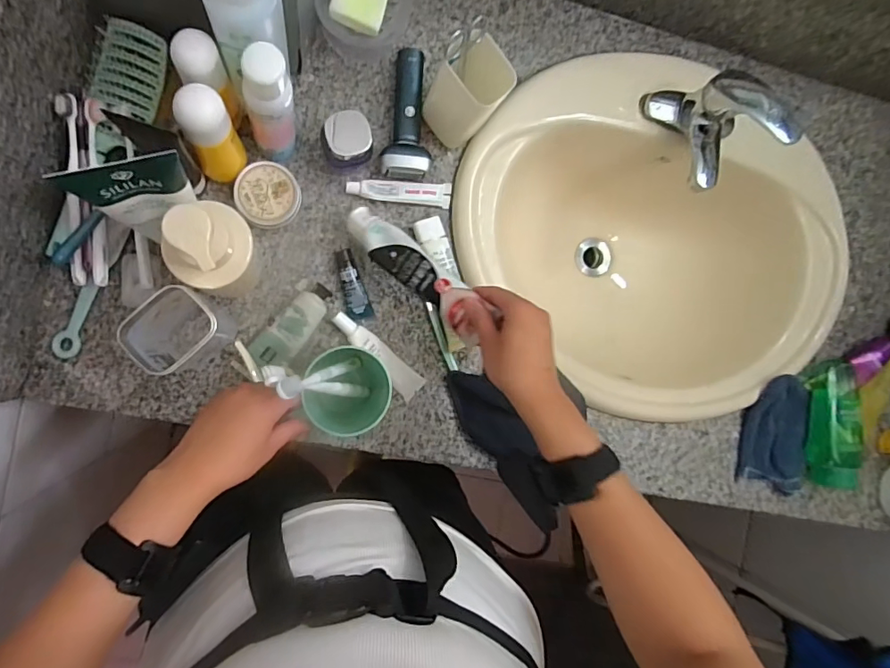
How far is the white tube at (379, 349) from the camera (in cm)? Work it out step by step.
Endpoints: (334, 314), (417, 392)
Actual size ≈ 13.2 cm
Size in pixels = sqrt((417 - 334)^2 + (392 - 314)^2) = 114 px
Focal length ≈ 510 px
Distance = focal length * actual size / size in pixels = 510 * 13.2 / 114 = 59.1 cm
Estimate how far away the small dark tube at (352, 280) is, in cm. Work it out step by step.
Endpoints: (337, 251), (363, 321)
Actual size ≈ 8.6 cm
Size in pixels = sqrt((363 - 337)^2 + (321 - 251)^2) = 75 px
Distance = focal length * actual size / size in pixels = 510 * 8.6 / 75 = 58.5 cm
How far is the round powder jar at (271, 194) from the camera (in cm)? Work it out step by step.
Endpoints: (232, 195), (302, 195)
Actual size ≈ 7.8 cm
Size in pixels = 302 - 232 = 70 px
Distance = focal length * actual size / size in pixels = 510 * 7.8 / 70 = 56.8 cm
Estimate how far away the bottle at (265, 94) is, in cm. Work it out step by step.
Endpoints: (262, 41), (275, 161)
Actual size ≈ 11.9 cm
Size in pixels = sqrt((275 - 262)^2 + (161 - 41)^2) = 121 px
Distance = focal length * actual size / size in pixels = 510 * 11.9 / 121 = 50.2 cm
